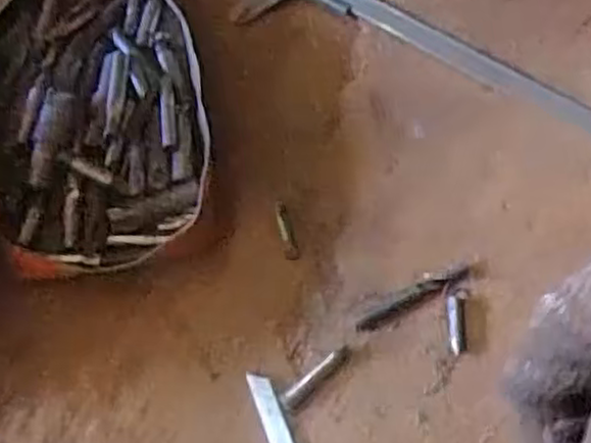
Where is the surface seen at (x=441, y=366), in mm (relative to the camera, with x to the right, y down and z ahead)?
(87, 87, 448)

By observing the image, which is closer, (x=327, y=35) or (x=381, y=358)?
(x=381, y=358)

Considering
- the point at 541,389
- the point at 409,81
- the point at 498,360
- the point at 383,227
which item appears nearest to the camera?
the point at 541,389

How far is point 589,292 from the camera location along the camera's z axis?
32.5cm

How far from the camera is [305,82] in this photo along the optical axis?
55.6 cm

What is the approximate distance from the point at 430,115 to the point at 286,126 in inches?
4.07

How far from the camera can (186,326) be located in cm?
46.4

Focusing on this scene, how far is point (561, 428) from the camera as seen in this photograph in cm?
31.5

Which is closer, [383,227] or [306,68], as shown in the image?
[383,227]

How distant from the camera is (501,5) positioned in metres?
0.590

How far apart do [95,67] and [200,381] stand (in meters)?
0.247

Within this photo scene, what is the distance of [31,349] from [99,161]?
127 millimetres

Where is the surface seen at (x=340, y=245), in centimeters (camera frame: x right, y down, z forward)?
(2.9, 1.6, 49.1)

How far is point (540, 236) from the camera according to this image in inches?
19.20

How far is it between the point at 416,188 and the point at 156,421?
226 mm

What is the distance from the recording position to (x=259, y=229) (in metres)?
0.490

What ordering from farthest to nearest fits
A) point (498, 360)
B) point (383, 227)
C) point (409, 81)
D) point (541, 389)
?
point (409, 81)
point (383, 227)
point (498, 360)
point (541, 389)

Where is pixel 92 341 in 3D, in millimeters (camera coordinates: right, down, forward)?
(-123, 73, 458)

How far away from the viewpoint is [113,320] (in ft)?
1.520

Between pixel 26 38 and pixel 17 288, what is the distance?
0.592ft

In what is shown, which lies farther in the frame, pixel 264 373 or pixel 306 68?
pixel 306 68

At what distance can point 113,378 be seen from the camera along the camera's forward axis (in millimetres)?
451

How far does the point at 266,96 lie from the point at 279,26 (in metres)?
0.074
